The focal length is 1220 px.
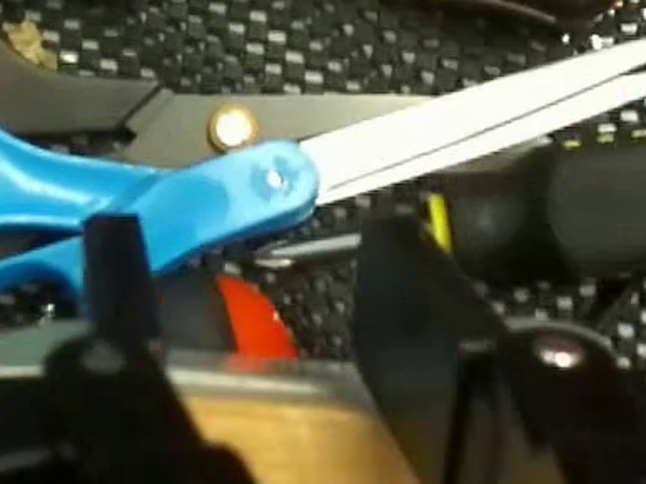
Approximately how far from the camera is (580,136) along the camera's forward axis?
0.276 m

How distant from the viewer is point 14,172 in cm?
24.9

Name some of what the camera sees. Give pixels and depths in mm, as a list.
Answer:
- screwdriver (618, 206): 255 mm

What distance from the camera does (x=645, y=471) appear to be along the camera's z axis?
0.336 ft

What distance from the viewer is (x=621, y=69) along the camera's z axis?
10.80 inches
